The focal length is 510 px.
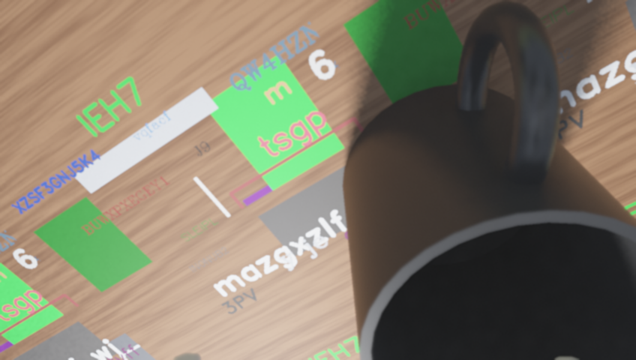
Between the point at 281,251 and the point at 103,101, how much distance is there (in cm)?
9.4

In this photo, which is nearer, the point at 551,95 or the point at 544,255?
the point at 551,95

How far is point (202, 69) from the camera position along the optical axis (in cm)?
18.4

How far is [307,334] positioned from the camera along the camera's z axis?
0.811ft

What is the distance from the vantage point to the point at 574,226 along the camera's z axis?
18.0 cm

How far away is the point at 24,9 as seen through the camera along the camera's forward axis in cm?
17.3

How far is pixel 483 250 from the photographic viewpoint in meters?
0.219

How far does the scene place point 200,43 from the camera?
0.179 m

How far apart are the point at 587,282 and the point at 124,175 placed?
17.3cm

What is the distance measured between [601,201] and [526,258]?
0.284 ft

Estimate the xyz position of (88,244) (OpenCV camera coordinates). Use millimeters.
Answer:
(-99, 28, 220)

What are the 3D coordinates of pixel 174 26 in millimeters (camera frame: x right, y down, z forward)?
(-49, -53, 177)

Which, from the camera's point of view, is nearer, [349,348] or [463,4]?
[463,4]

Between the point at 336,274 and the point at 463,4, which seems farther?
the point at 336,274

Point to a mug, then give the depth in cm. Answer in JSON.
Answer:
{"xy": [466, 191], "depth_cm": 12.5}

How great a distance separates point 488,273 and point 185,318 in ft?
0.455

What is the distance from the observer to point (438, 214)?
0.123m

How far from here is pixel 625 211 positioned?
0.124m
